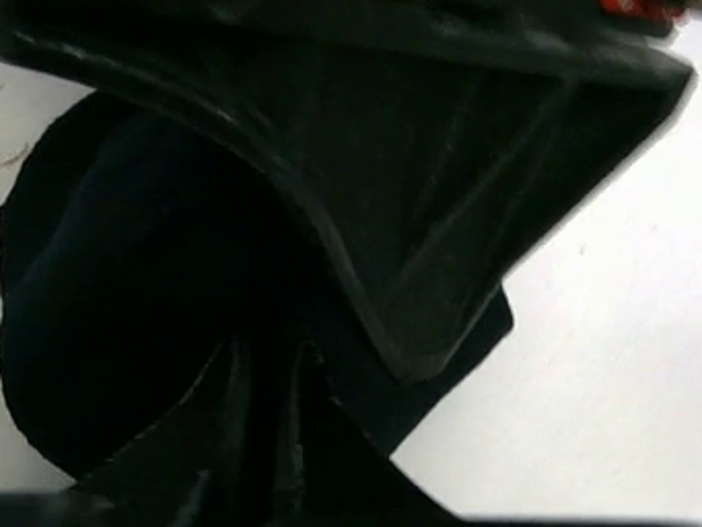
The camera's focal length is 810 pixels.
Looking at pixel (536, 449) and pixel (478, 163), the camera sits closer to pixel (478, 163).
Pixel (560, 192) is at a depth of 13.4 centimetres.
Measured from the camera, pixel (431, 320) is 14.3 centimetres away.
